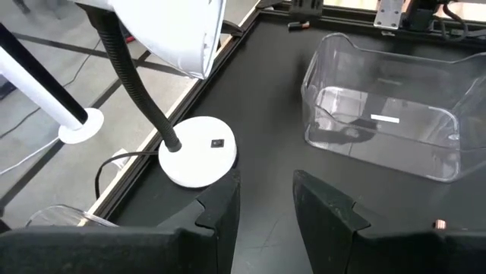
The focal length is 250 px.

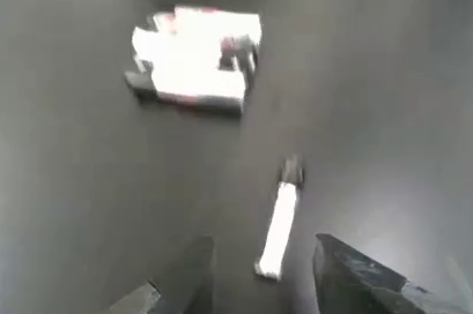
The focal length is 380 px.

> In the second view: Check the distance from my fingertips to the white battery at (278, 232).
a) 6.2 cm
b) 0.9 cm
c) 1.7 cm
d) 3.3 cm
d
